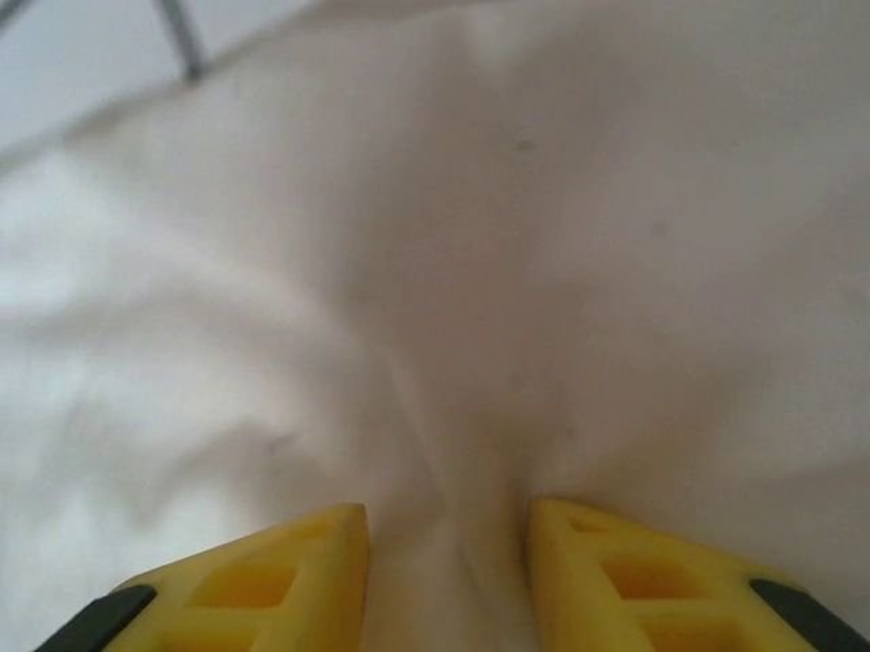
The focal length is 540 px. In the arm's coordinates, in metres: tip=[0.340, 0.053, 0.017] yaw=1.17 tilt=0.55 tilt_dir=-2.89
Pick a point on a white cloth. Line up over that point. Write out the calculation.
White cloth: pixel (442, 265)
Where the gripper would land: (459, 515)
Gap right in the image ≈ -0.002 m
Gap up in the image ≈ 0.047 m
Image right, in the arm's axes = (cos(yaw), sin(yaw)) = (cos(1.17), sin(1.17)) = (0.390, 0.921)
Image up, in the arm's axes = (-sin(yaw), cos(yaw)) = (-0.921, 0.390)
Move = gap right × image right + gap up × image up = -0.002 × (0.390, 0.921) + 0.047 × (-0.921, 0.390) = (-0.044, 0.016) m
Target = tip + move = (0.340, 0.053) + (-0.044, 0.016) = (0.296, 0.069) m
Distance to move = √((-0.044)² + 0.016²) = 0.047 m
Lined up before moving (within 0.02 m)? 0.047 ≥ 0.02, so no
